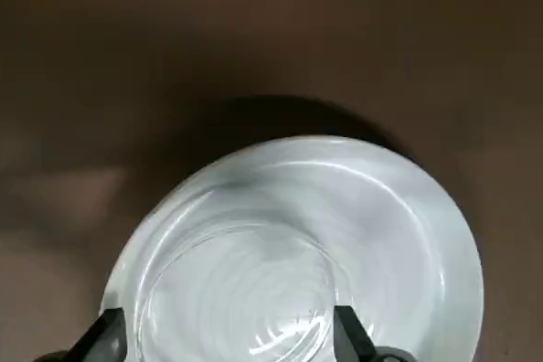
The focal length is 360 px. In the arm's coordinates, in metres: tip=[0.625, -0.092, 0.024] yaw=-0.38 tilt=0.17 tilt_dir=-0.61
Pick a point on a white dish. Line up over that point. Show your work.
White dish: pixel (348, 212)
Where the gripper would land: (229, 295)
Offset right in the picture ≈ 0.059 m
Offset up in the picture ≈ 0.039 m
Picture right, in the arm's axes = (cos(yaw), sin(yaw)) = (cos(-0.38), sin(-0.38)) = (0.929, -0.371)
Picture up, in the arm's axes = (-sin(yaw), cos(yaw)) = (0.371, 0.929)
Move = offset right × picture right + offset up × picture up = 0.059 × (0.929, -0.371) + 0.039 × (0.371, 0.929) = (0.069, 0.014) m
New position = tip + move = (0.625, -0.092) + (0.069, 0.014) = (0.694, -0.078) m
Distance to move = √(0.069² + 0.014²) = 0.070 m
Lined up to begin with (within 0.02 m)? 0.070 ≥ 0.02, so no
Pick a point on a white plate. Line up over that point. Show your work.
White plate: pixel (393, 234)
Where the gripper would land: (229, 295)
Offset right in the picture ≈ 0.084 m
Offset up in the picture ≈ 0.026 m
Picture right, in the arm's axes = (cos(yaw), sin(yaw)) = (cos(-0.38), sin(-0.38)) = (0.929, -0.371)
Picture up, in the arm's axes = (-sin(yaw), cos(yaw)) = (0.371, 0.929)
Move = offset right × picture right + offset up × picture up = 0.084 × (0.929, -0.371) + 0.026 × (0.371, 0.929) = (0.088, -0.007) m
New position = tip + move = (0.625, -0.092) + (0.088, -0.007) = (0.713, -0.099) m
Distance to move = √(0.088² + (-0.007)²) = 0.088 m
Lined up to begin with (within 0.02 m)? 0.088 ≥ 0.02, so no
